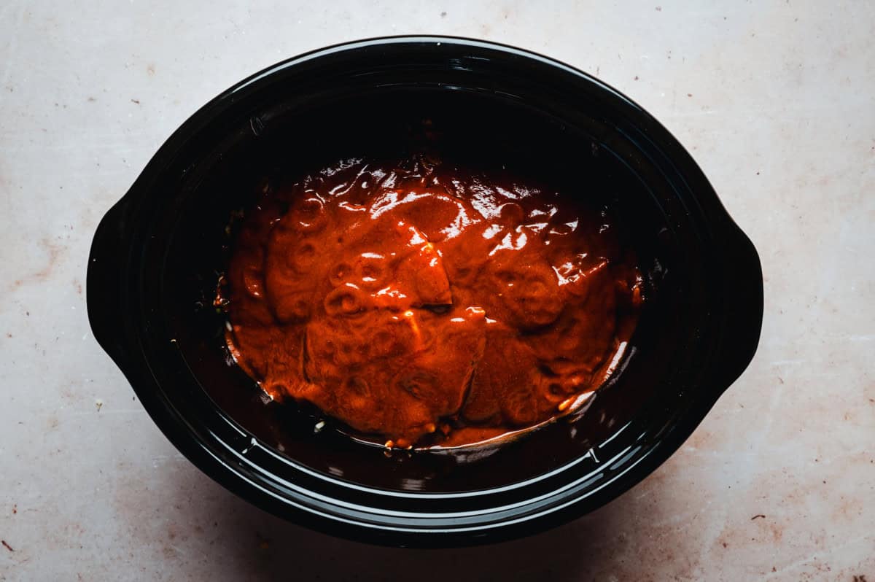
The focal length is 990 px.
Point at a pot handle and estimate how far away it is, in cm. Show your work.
Pixel: (108, 281)
Endpoints: (109, 355), (118, 201)
Size in pixels = √((118 − 109)² + (355 − 201)²) = 154 px
Physical size ≈ 7.8 cm
Distance from the camera = focal length × physical size / size in pixels = 990 × 7.8 / 154 = 50.1 cm
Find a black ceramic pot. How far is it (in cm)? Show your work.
Pixel: (471, 121)
Endpoints: (87, 278), (760, 299)
Size in pixels = √((760 − 87)² + (299 − 278)²) = 673 px
Physical size ≈ 34.4 cm
Distance from the camera = focal length × physical size / size in pixels = 990 × 34.4 / 673 = 50.6 cm
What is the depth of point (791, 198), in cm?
59.5
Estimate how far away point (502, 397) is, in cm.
53.9
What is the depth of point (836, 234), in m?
0.597
